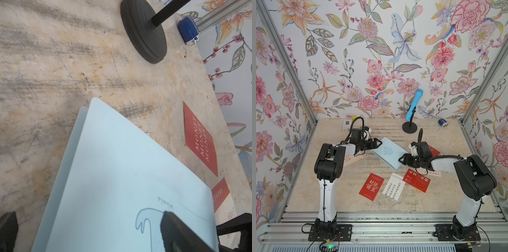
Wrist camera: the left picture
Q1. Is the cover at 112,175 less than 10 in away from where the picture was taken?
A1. Yes.

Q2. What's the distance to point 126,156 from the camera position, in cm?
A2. About 16.1 cm.

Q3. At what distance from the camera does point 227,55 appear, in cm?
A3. About 66.2 cm.

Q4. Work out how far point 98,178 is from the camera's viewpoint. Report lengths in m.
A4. About 0.130 m.

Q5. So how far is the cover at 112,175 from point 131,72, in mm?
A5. About 147 mm.

